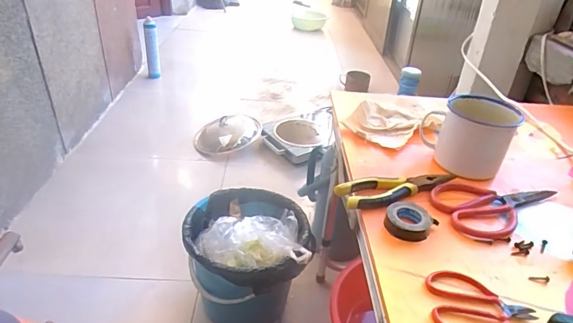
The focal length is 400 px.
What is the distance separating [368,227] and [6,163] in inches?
45.77

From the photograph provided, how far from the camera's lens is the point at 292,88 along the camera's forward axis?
208.1 centimetres

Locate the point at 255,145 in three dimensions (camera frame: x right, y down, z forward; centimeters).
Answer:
(-12.4, -6.1, 159.6)

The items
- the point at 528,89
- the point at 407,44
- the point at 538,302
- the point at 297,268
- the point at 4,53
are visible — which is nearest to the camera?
the point at 538,302

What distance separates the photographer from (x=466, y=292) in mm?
415

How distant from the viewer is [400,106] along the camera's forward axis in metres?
0.755

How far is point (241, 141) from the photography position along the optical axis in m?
1.590

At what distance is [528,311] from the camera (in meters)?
0.400

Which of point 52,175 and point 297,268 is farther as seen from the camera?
point 52,175

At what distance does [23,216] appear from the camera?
1.207 metres

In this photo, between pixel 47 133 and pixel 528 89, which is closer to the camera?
pixel 528 89

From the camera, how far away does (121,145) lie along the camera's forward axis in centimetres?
186.3

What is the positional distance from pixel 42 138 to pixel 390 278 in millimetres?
1347

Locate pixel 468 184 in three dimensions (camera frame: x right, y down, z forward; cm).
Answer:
(25.9, 3.3, 57.3)

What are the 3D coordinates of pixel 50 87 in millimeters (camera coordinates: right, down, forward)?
(-833, -260, 1425)

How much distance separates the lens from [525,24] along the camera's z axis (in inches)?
36.82

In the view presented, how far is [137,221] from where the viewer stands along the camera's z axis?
4.186 ft

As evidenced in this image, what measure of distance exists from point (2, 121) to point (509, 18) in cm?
140.2

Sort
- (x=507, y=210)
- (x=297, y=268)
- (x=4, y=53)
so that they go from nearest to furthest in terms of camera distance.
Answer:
(x=507, y=210) < (x=297, y=268) < (x=4, y=53)

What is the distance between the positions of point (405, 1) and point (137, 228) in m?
1.653

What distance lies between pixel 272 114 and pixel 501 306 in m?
1.542

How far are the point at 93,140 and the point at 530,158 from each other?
1746mm

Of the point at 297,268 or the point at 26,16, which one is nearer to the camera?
the point at 297,268
